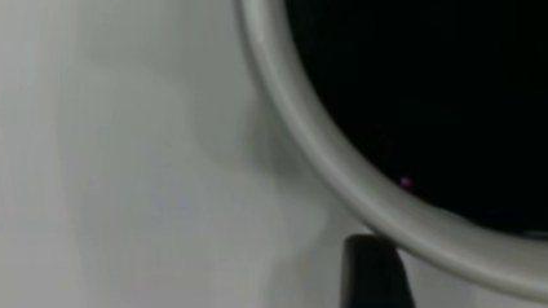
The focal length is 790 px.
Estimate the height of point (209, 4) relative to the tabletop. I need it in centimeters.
0.0 cm.
